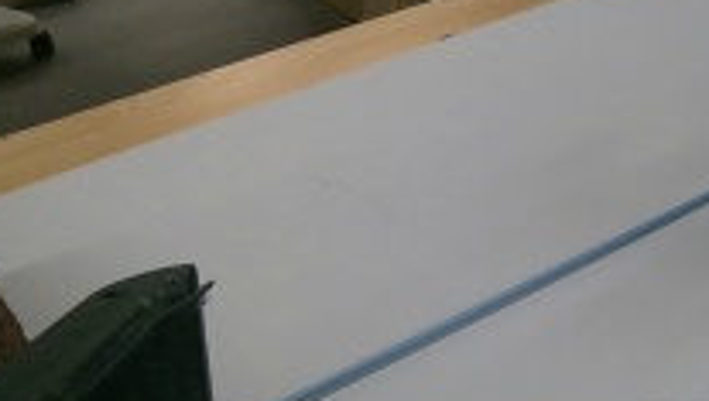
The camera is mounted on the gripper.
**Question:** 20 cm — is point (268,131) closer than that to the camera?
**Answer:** No.

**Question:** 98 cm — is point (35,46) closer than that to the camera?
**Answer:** No.

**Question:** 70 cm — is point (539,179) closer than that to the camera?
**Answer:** Yes.

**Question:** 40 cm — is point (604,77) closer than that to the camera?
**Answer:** No.

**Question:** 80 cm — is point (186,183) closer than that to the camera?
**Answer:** Yes.

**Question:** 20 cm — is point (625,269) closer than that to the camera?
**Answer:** No.

